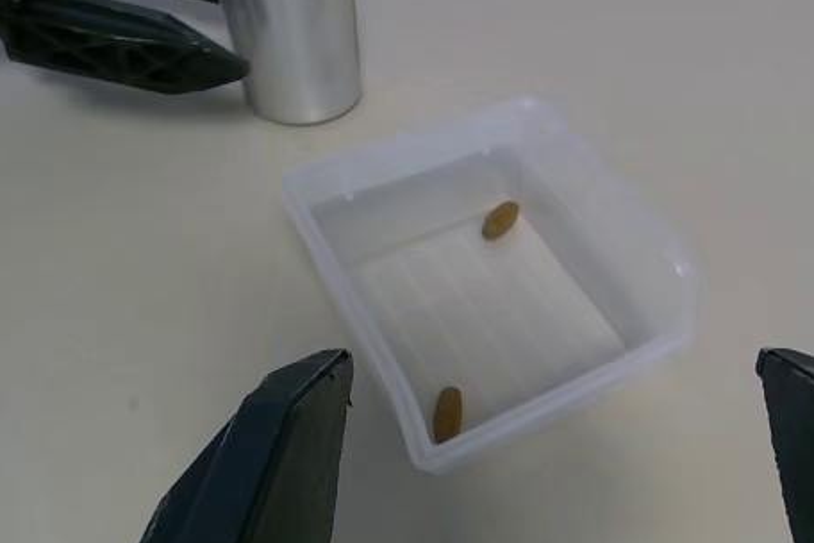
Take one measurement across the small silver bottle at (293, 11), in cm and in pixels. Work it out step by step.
True span ≈ 5.1 cm
Endpoints: (227, 18), (353, 5)
Span in the image = √((353 − 227)² + (18 − 5)²) = 127 px
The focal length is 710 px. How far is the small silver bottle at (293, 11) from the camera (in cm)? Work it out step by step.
Distance = focal length × true span ÷ span in the image = 710 × 5.1 ÷ 127 = 28.5 cm
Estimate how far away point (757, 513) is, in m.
0.22
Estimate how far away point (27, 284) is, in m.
0.26
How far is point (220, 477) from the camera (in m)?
0.08
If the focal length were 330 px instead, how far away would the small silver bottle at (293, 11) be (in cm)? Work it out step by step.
Distance = focal length × true span ÷ span in the image = 330 × 5.1 ÷ 127 = 13.3 cm
